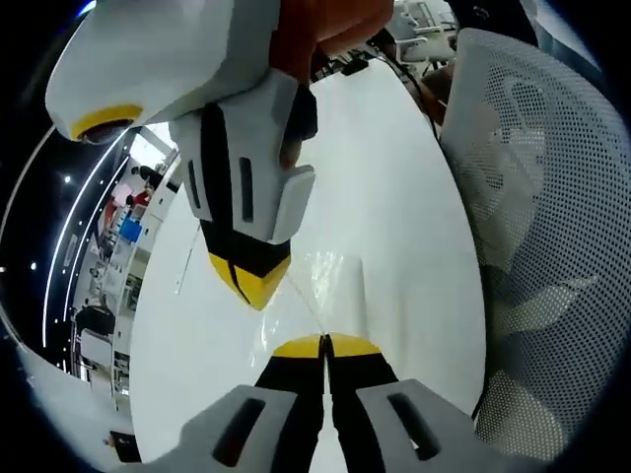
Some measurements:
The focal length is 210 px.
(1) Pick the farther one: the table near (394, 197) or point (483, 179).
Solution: The table near (394, 197).
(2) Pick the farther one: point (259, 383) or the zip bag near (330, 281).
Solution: The zip bag near (330, 281).
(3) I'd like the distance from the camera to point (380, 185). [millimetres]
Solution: Roughly 254 mm.
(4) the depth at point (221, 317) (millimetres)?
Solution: Roughly 300 mm.
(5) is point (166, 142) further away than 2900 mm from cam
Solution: Yep.
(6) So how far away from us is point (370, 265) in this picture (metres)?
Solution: Roughly 0.213 m.
